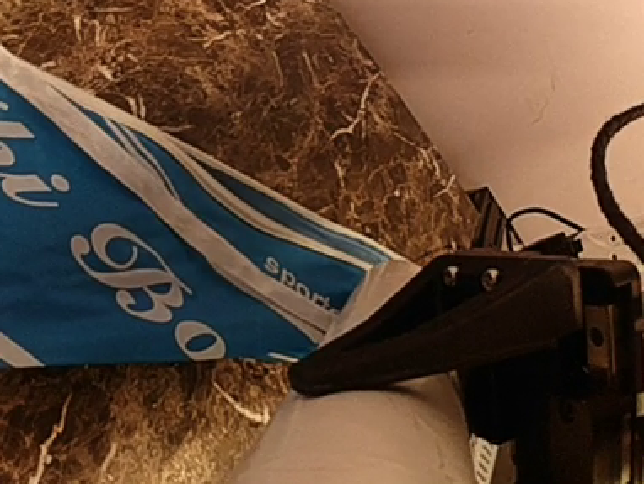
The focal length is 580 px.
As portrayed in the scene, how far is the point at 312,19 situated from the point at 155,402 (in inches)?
18.62

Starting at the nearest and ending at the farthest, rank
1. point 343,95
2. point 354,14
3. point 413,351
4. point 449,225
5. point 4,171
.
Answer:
point 413,351, point 4,171, point 343,95, point 449,225, point 354,14

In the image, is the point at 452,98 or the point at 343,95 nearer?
the point at 343,95

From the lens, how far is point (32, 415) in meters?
0.254

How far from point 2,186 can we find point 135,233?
81mm

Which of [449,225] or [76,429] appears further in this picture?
[449,225]

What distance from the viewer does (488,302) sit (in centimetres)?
14.7

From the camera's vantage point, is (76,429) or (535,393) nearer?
(535,393)

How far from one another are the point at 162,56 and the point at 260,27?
0.147 m

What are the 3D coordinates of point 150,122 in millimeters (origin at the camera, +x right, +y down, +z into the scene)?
(-119, -83, 387)

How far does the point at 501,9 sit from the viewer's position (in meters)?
0.680

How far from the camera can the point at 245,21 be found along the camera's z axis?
0.523 m

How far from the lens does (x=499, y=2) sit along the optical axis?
26.63 inches

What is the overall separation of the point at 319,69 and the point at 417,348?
0.492 m

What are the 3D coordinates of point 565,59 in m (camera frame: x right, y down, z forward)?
(0.317, -0.237, 0.685)

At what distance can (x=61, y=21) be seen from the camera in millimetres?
356

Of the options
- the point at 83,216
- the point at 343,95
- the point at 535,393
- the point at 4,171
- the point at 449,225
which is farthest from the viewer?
the point at 449,225

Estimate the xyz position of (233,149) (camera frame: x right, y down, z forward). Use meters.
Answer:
(-0.069, -0.072, 0.442)

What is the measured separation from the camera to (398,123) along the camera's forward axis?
0.681 metres

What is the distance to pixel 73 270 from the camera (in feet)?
0.910

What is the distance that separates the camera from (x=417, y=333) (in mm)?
149

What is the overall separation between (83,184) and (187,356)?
0.111 m

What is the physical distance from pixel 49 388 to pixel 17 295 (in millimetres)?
52
